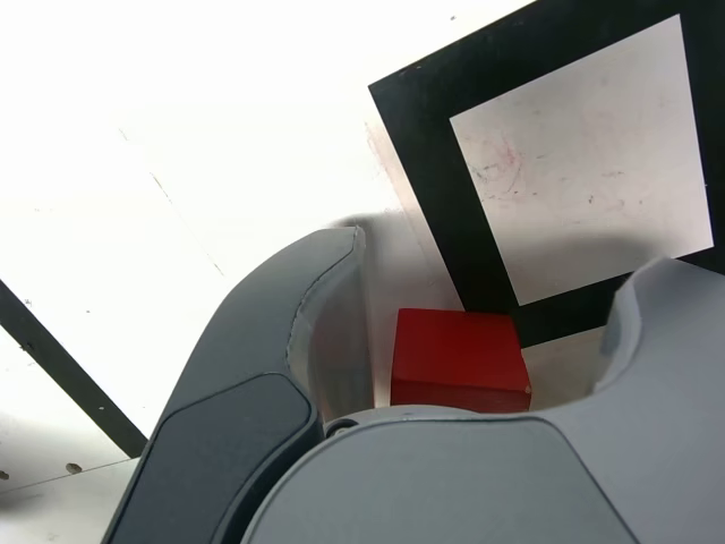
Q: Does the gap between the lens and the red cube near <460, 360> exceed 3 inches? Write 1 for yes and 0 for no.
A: 1
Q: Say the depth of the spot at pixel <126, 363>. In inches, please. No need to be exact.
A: 8
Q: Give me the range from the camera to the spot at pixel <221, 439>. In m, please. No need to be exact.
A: 0.07
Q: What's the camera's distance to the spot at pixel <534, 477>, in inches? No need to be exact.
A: 2
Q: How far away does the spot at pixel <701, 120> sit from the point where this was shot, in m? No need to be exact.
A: 0.12
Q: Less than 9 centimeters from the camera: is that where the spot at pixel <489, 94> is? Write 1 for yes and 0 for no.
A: 0
